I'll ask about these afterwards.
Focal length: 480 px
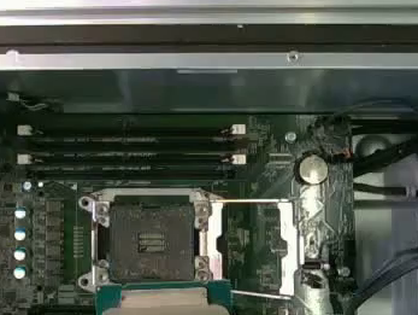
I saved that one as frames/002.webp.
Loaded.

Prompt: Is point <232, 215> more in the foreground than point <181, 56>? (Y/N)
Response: N.

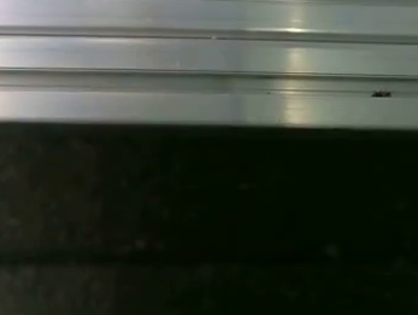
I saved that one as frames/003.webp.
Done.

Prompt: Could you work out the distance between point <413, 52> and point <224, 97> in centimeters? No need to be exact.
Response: 9 centimetres.

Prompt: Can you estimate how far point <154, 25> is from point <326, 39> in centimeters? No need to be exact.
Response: 8 centimetres.

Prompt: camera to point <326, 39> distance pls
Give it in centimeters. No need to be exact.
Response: 22 centimetres.

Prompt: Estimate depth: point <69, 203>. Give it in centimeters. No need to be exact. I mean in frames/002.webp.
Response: 33 centimetres.

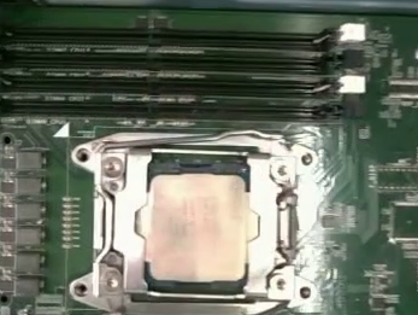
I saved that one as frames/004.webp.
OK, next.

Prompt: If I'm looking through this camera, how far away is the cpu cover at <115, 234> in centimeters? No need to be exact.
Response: 19 centimetres.

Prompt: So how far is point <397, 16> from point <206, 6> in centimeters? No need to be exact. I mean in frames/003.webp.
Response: 9 centimetres.

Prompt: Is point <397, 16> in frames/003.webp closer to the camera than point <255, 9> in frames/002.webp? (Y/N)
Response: Y.

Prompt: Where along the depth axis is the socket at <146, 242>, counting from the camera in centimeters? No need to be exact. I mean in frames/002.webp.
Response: 33 centimetres.

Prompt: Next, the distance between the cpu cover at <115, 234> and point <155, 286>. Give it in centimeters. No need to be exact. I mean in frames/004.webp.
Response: 3 centimetres.

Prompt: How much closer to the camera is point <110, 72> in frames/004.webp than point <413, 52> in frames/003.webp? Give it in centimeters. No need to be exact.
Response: 3 centimetres.

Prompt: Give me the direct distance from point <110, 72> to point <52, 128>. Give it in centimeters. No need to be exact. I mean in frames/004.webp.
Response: 3 centimetres.

